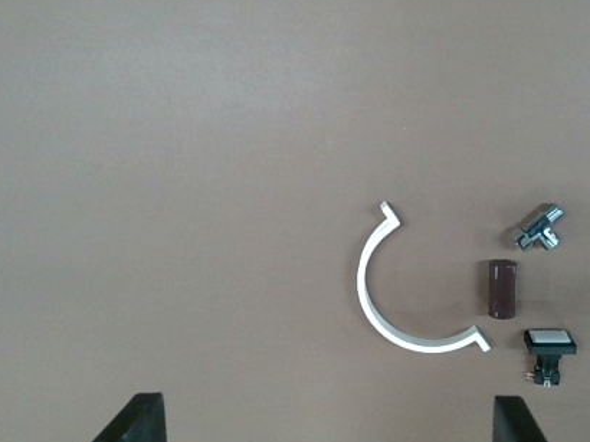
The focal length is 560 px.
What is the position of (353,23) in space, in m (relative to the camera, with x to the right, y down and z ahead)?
(0.062, -0.209, 0.586)

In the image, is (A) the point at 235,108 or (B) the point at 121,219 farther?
(B) the point at 121,219

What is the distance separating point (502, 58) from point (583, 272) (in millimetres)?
251

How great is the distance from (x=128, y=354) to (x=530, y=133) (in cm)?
53.0

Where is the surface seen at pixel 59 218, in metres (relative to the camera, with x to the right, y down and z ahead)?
(-0.270, -0.003, 0.682)

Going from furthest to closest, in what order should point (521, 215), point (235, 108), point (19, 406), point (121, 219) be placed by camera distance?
point (19, 406) > point (121, 219) > point (235, 108) > point (521, 215)

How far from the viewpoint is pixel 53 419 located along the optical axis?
0.729m

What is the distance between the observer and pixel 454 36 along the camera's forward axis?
1.867ft

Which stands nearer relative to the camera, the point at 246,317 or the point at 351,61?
the point at 351,61

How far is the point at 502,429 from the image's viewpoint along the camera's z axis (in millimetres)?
142

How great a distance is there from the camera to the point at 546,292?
594 mm

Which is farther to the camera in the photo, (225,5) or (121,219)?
(121,219)

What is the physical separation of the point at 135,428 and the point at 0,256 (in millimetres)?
643

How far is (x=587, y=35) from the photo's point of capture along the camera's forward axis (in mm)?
544

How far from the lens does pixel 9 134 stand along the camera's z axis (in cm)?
67.6

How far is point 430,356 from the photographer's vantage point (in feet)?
2.067

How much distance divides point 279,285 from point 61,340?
27.9cm

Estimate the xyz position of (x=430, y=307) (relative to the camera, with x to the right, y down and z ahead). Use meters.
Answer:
(0.155, 0.098, 0.621)

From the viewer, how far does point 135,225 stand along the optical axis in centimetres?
66.7

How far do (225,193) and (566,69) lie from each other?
393mm

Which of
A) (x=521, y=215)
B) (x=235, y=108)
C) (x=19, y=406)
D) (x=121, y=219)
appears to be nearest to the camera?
(x=521, y=215)

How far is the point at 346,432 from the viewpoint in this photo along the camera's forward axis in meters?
0.664

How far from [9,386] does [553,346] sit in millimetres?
650
